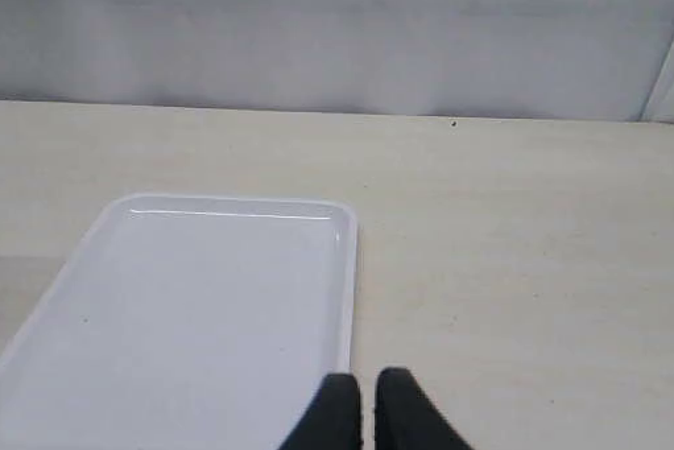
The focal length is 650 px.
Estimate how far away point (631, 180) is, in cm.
61.6
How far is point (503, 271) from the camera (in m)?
0.486
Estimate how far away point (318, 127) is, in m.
0.692
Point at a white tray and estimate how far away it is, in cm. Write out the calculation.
Position in the image: (186, 335)
Edges: (22, 328), (348, 342)
Apparent size = sqrt((348 - 22)^2 + (342 - 328)^2) = 326 px
Actual size: about 20.1 cm
Distance from the camera = focal length * actual size / apparent size = 650 * 20.1 / 326 = 40.1 cm
